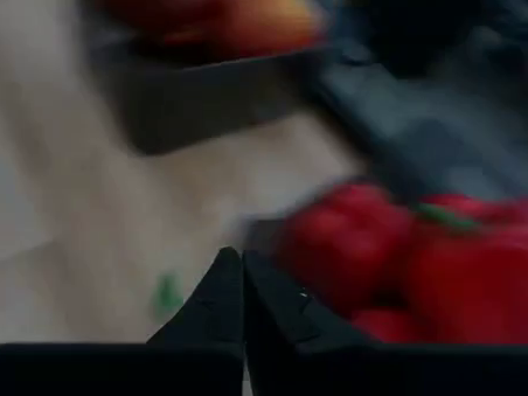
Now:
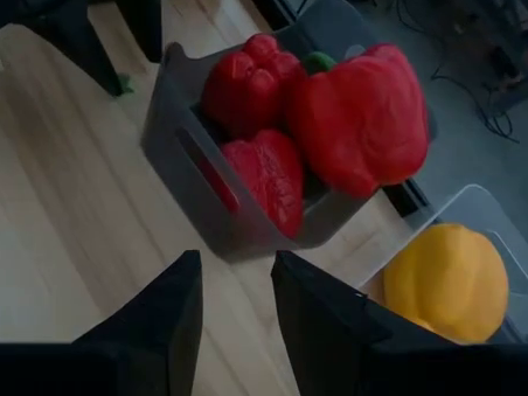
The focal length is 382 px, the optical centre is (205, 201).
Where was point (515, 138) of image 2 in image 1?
out of view
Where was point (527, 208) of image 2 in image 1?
out of view
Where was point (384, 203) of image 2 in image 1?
out of view
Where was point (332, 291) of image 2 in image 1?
on the gripper
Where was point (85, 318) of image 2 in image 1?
out of view
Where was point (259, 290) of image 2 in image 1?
out of view
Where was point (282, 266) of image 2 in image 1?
on the gripper
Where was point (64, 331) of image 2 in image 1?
out of view
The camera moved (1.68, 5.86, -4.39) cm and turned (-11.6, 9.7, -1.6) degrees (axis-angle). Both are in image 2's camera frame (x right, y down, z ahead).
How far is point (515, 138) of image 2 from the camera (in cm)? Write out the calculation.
Same point in image 1: out of view, so can't triangulate
Depth ≈ 241.0 cm
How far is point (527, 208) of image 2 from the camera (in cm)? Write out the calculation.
Same point in image 1: out of view, so can't triangulate
Depth ≈ 215.8 cm
